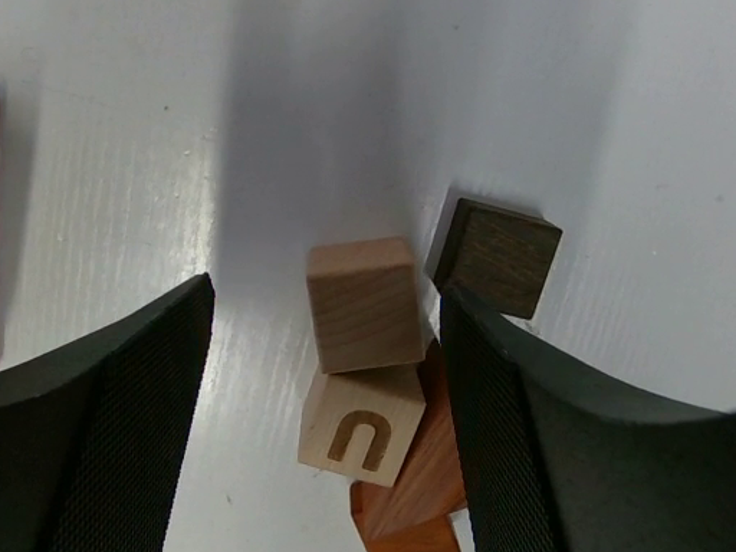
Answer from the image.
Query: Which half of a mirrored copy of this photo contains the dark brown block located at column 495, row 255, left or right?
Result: left
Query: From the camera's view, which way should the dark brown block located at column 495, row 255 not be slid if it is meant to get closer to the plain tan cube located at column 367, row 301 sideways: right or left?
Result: right
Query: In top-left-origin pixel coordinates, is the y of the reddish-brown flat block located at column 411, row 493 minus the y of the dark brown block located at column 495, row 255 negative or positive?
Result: positive
